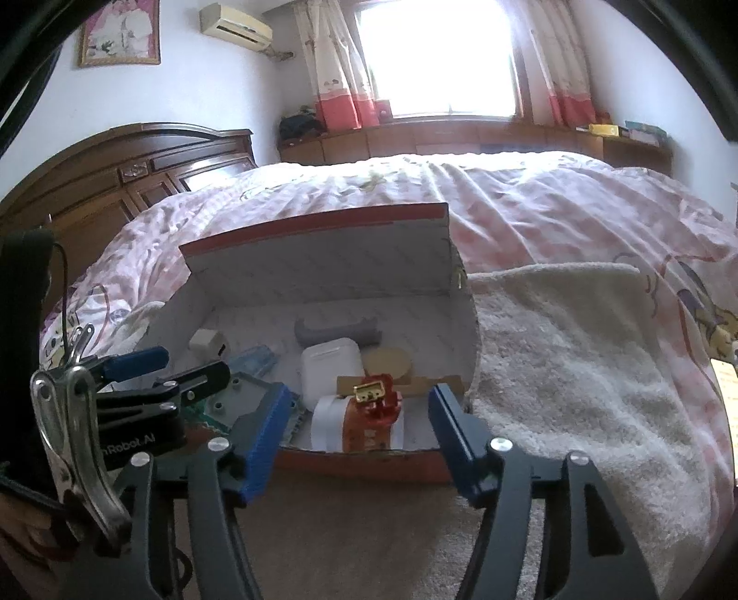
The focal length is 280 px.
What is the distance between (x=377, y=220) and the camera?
208 millimetres

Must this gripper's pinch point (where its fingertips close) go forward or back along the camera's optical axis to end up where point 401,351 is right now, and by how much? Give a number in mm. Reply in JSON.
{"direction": "forward", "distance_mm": 66}

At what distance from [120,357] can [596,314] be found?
15.45 inches

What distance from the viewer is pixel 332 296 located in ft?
0.892

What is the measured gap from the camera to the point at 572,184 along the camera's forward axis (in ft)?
1.165

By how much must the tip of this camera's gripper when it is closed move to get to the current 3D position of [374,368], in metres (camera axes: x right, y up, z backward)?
(0.010, 0.002, -0.056)

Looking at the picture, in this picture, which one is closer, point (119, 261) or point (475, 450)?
point (475, 450)

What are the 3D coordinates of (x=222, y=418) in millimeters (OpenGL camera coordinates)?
(-90, -69, -165)

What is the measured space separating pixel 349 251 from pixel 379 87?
2826 millimetres

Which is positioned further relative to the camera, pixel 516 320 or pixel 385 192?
pixel 385 192

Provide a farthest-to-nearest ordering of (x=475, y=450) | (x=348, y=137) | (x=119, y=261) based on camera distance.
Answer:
1. (x=348, y=137)
2. (x=119, y=261)
3. (x=475, y=450)

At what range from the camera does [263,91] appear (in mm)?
1760

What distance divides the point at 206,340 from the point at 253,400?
85mm

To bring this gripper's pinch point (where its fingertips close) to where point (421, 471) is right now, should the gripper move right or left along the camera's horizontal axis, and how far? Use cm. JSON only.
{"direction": "right", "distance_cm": 3.0}

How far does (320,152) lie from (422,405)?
95.58 inches

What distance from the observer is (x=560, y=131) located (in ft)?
4.834

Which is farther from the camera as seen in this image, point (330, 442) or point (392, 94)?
point (392, 94)

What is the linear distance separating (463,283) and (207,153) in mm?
1755

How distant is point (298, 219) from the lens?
0.222m

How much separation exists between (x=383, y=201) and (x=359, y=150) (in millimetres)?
2015

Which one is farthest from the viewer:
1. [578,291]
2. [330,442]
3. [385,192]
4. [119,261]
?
[119,261]

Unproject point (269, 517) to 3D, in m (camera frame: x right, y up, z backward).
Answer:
(-0.052, -0.121, -0.132)

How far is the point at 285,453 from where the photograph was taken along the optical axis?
12.4 cm

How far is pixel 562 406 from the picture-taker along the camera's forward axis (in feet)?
0.463

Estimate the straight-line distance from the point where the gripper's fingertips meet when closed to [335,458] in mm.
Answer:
33

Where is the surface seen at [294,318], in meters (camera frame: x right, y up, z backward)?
(-0.060, -0.002, -0.268)

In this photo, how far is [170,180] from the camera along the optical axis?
1.018 m
